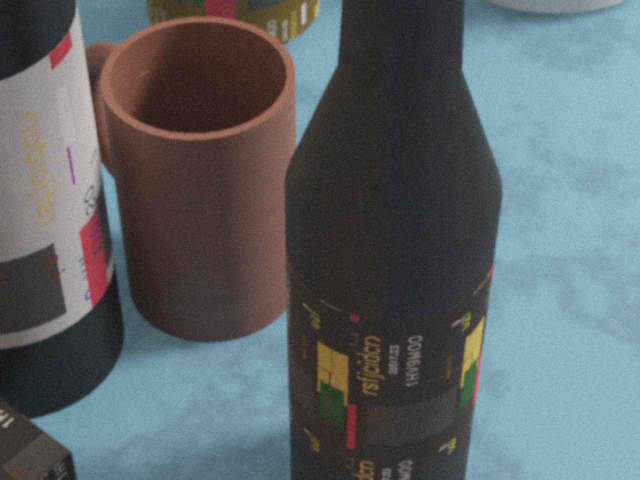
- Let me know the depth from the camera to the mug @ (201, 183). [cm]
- around 46.8cm
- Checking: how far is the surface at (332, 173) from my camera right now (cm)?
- around 36.1cm
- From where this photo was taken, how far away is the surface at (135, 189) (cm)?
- around 48.1cm
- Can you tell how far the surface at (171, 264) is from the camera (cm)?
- around 49.9cm
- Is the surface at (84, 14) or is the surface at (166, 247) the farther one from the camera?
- the surface at (84, 14)
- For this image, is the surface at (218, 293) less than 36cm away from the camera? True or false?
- false
